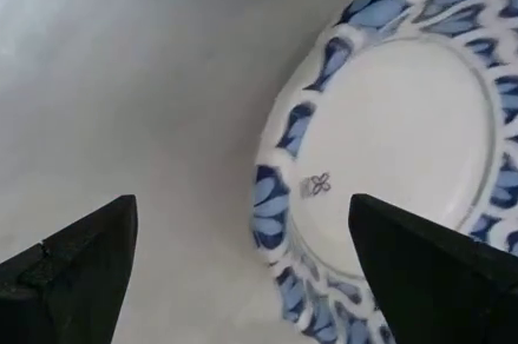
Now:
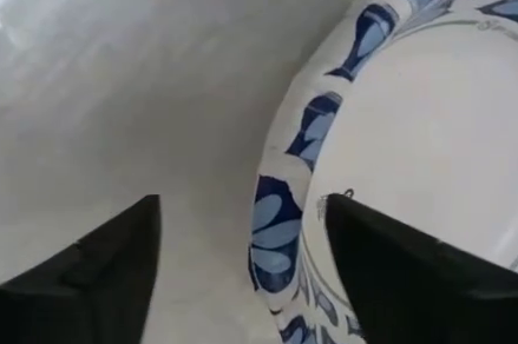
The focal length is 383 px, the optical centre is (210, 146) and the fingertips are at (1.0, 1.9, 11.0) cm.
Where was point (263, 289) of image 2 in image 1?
[263, 246]
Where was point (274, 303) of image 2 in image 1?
[271, 257]
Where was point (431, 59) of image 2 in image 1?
[386, 67]
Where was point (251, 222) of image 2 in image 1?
[252, 197]
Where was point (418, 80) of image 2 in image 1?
[376, 85]
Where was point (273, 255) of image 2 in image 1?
[268, 221]
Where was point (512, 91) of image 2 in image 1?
[450, 90]
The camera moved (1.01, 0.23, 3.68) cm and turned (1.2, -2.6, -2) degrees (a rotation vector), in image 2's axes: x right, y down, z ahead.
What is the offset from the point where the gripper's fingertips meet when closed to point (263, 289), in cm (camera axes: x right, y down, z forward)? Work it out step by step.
Match in image 1: (263, 246)
Lens distortion: small
Corrected for the turn = (263, 246) rotated by (-1.2, 2.6, 2) degrees = (277, 257)
Parallax in y = 257 - 289 = -32 px
Pixels from centre = 257 - 146 = 111 px
Depth = (focal length · move down - pixels from centre · move ahead) / parallax = (383 · 0.23 - 111 · 3.68) / (-32) = (88.09 - 408.48) / (-32) = -320.39 / (-32) = 10.0 cm
Right of the camera = (x - centre x) · depth / focal length = (263 - 210) · 10.0 / 383 = 1.4 cm
Down from the camera = (y - centre y) · depth / focal length = (289 - 146) · 10.0 / 383 = 3.7 cm
Offset = (right, down, depth) - fingertips = (1.4, 3.7, 10.0) - (1.0, 1.9, 11.0) = (0.4, 1.8, -1.0) cm
Would closing now pinch that exact spot? maybe
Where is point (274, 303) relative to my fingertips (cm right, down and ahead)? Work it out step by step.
Match in image 1: (271, 257)
Lens distortion: small
Corrected for the turn = (271, 257) rotated by (-1.2, 2.6, 2) degrees = (285, 269)
Parallax in y = 269 - 303 = -34 px
Pixels from centre = 269 - 146 = 123 px
Depth = (focal length · move down - pixels from centre · move ahead) / parallax = (383 · 0.23 - 123 · 3.68) / (-34) = (88.09 - 452.64) / (-34) = -364.55 / (-34) = 10.7 cm
Right of the camera = (x - centre x) · depth / focal length = (274 - 210) · 10.7 / 383 = 1.8 cm
Down from the camera = (y - centre y) · depth / focal length = (303 - 146) · 10.7 / 383 = 4.4 cm
Offset = (right, down, depth) - fingertips = (1.8, 4.4, 10.7) - (1.0, 1.9, 11.0) = (0.8, 2.5, -0.3) cm
Would closing now pinch that exact spot? no
